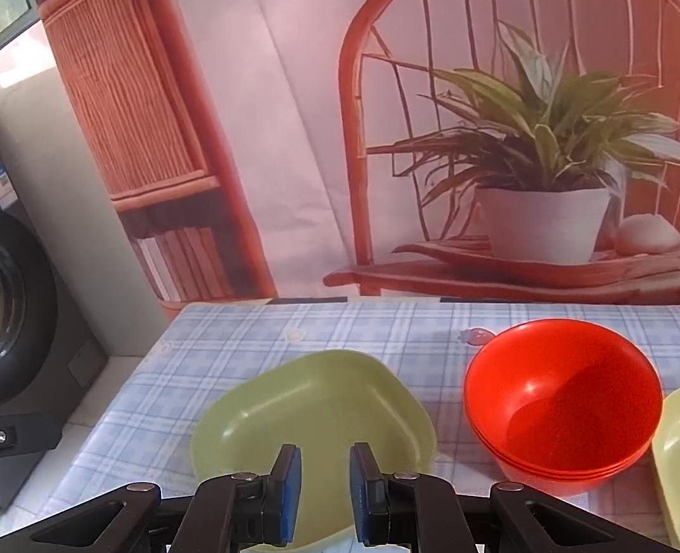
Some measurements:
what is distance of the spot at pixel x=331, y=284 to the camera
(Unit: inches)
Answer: 23.1 inches
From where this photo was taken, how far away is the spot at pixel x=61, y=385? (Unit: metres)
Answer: 1.183 metres
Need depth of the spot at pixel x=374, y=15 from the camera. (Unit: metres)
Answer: 0.393 metres
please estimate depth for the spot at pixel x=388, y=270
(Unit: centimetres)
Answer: 55.9 centimetres
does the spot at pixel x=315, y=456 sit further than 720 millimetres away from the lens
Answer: No
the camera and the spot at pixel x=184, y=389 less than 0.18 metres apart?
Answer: No
